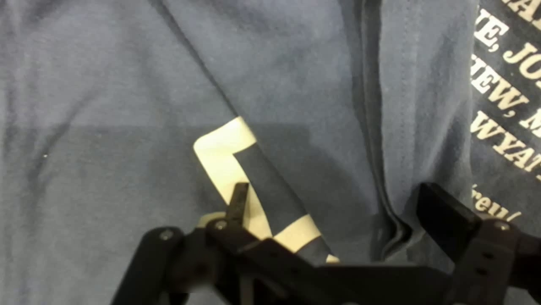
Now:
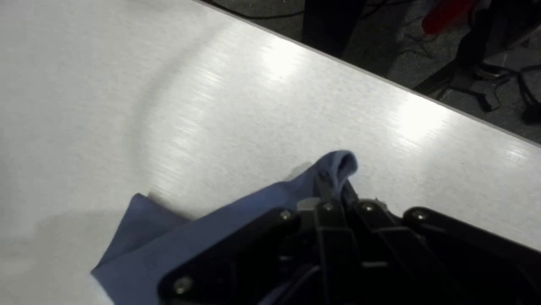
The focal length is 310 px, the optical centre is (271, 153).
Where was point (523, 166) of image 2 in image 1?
out of view
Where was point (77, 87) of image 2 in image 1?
out of view
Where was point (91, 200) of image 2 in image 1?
out of view
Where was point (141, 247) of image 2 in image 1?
out of view
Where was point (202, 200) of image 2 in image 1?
out of view
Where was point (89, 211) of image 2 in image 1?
out of view
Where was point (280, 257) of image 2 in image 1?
on the gripper
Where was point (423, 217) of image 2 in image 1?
on the gripper
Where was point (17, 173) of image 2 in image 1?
out of view
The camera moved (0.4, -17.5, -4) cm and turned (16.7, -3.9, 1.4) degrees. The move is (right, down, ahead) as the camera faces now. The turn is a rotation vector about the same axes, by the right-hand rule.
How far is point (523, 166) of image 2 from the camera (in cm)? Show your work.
Same point in image 1: out of view, so can't triangulate
Depth by eye ≈ 18.4 cm
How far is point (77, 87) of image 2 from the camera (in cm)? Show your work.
Same point in image 1: out of view, so can't triangulate
Depth by eye ≈ 20.5 cm
